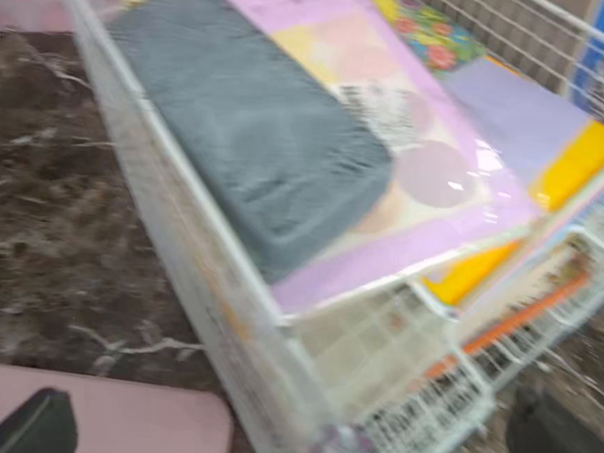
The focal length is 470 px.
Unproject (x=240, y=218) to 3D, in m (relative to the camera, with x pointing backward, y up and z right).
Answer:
(-0.177, 0.004, -0.024)

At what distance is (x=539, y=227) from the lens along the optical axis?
0.218m

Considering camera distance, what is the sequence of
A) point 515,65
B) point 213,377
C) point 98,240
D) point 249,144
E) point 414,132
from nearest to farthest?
point 249,144 → point 414,132 → point 515,65 → point 213,377 → point 98,240

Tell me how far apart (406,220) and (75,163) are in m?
0.414

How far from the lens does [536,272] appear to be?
0.797 feet

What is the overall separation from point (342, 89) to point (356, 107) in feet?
0.045

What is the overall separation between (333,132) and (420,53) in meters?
0.127

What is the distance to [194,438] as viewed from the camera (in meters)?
0.363

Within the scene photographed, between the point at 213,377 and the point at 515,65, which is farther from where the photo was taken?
the point at 213,377

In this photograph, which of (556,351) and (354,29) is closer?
(354,29)

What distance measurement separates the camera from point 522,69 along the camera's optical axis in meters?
0.284

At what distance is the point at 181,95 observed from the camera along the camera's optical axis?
0.670ft

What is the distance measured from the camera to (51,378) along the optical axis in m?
0.382

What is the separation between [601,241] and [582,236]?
0.065 feet

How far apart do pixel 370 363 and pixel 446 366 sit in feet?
0.109

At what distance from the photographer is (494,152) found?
22.2cm

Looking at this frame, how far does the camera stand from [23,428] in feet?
0.273

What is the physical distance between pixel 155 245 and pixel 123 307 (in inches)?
2.17

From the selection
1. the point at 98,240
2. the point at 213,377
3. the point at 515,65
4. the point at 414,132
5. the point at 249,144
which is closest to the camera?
the point at 249,144

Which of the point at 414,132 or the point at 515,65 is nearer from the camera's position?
the point at 414,132

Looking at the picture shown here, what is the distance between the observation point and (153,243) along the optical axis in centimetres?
44.8

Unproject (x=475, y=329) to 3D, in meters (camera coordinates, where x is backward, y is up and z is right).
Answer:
(-0.237, -0.044, 0.083)

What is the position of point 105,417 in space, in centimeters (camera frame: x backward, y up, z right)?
(-36.8, -12.9, -14.7)
